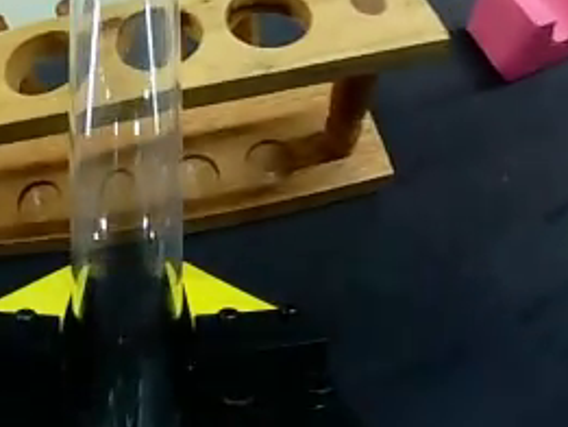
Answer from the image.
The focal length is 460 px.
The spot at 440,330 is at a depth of 163 millimeters.
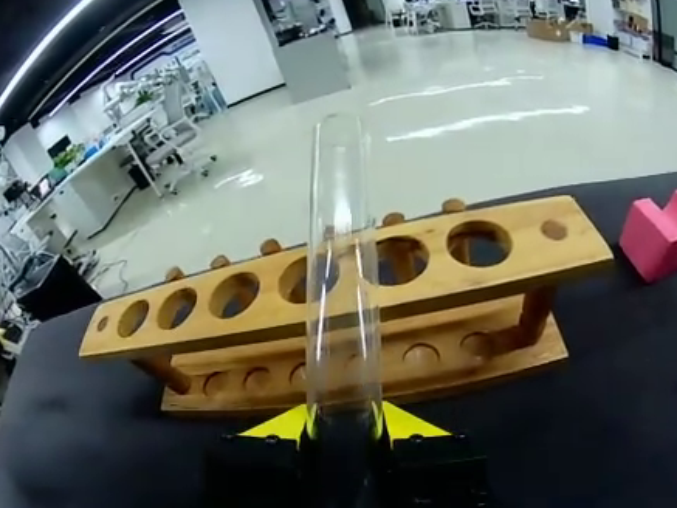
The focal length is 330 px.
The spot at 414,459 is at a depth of 65 millimeters.
